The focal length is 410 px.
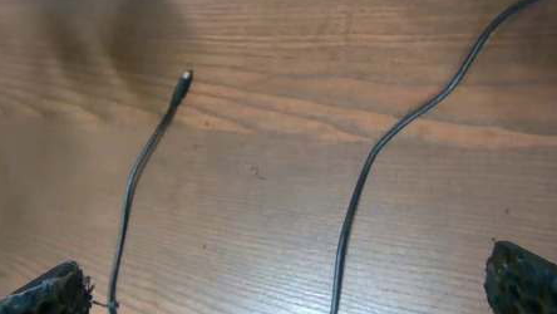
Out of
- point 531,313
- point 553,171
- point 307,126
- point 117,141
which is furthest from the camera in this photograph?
point 117,141

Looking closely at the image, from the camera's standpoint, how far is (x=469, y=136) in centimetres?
29.5

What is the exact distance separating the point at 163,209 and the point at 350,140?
0.613 ft

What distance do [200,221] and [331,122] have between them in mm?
148

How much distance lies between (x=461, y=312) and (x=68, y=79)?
44.6 cm

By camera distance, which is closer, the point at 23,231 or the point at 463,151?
the point at 463,151

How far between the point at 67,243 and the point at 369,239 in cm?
31.2

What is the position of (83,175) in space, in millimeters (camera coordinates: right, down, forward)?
(-206, 19, 428)

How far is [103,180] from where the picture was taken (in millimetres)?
417

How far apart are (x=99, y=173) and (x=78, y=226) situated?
59 mm

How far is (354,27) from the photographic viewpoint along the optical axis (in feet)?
1.103

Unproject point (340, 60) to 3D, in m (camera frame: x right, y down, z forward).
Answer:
(0.052, -0.080, 0.337)

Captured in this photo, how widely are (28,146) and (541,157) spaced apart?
0.505m

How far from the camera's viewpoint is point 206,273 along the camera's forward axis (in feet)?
1.187

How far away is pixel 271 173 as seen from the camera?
0.349 meters

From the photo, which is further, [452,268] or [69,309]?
[452,268]

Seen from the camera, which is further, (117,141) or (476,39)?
(117,141)

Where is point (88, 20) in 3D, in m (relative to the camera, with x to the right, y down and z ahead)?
(-0.217, -0.156, 0.453)

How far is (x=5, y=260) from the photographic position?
457mm

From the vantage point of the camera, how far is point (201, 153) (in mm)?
377

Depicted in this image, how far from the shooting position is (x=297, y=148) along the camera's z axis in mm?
343

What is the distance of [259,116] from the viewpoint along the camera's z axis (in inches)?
14.14

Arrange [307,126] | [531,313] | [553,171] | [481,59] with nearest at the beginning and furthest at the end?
[531,313]
[553,171]
[481,59]
[307,126]
